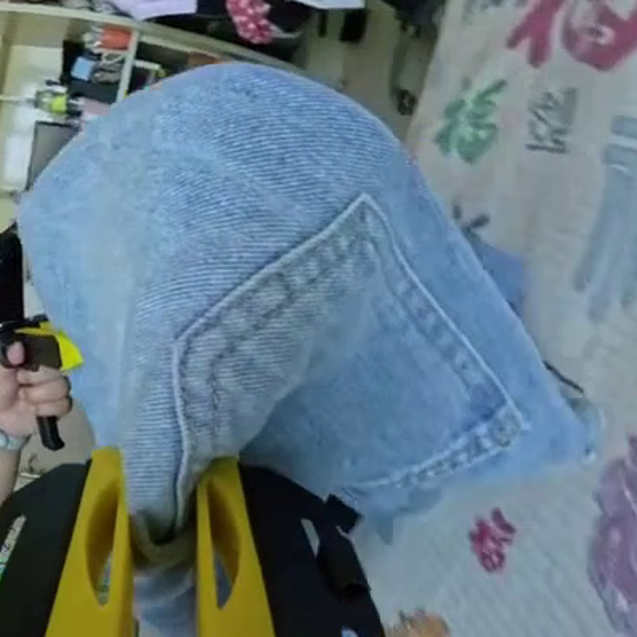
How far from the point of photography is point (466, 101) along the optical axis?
1.758ft

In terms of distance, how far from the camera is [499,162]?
46.7cm

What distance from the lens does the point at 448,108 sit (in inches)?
22.29

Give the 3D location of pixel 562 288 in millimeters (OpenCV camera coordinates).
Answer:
(203, -36, 372)

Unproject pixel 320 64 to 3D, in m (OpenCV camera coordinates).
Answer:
(0.073, -1.112, 1.947)

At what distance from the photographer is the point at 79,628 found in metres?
0.05

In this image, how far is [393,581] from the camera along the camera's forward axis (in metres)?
0.43

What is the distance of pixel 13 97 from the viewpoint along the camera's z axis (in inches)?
75.45

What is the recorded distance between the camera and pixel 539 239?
1.326 feet

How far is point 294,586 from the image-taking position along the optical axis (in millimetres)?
72

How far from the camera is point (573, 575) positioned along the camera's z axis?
0.28 metres

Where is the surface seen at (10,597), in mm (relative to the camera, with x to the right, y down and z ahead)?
(-50, 45, 53)
